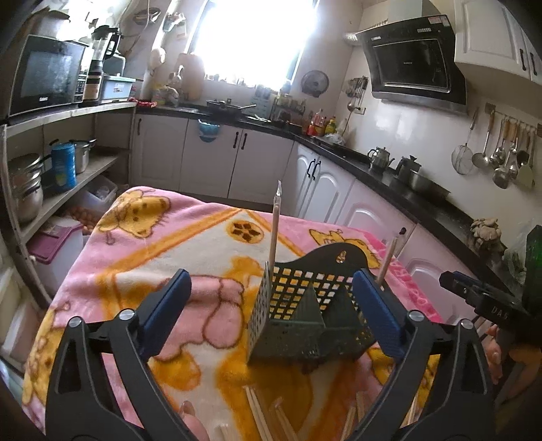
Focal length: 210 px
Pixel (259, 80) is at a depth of 70.0 in.
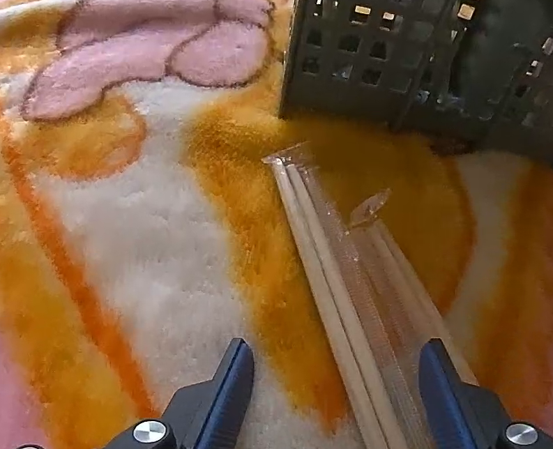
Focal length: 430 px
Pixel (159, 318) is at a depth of 4.9 in.
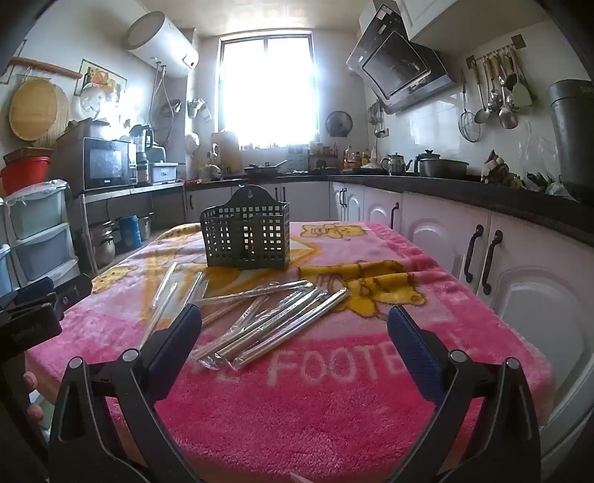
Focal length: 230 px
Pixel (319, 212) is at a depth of 75.2 in.
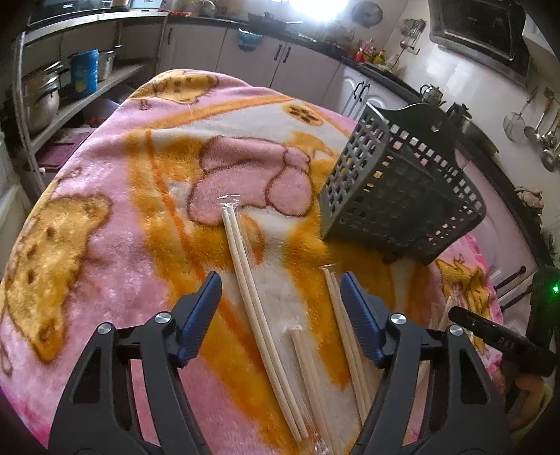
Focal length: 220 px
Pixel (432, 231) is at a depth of 7.7 in.
